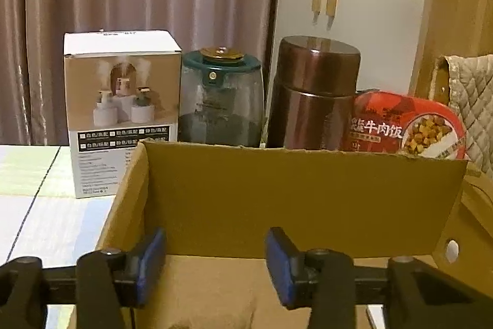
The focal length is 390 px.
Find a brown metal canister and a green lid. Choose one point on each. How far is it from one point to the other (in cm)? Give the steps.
Brown metal canister: at (313, 92), depth: about 46.9 cm
Green lid: at (237, 66), depth: about 46.1 cm
Gap in the image plane: about 10.0 cm
Depth gap = 46.9 - 46.1 = 0.8 cm
Straight-line distance = sqrt(gap in the image plane^2 + depth gap^2) = sqrt(10.0^2 + 0.8^2) = 10.0 cm
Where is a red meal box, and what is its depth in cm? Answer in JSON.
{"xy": [408, 128], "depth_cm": 52.1}
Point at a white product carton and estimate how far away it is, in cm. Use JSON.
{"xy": [119, 103], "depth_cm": 42.0}
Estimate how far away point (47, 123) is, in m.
1.29
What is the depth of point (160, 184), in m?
0.34
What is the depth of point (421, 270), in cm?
8.5
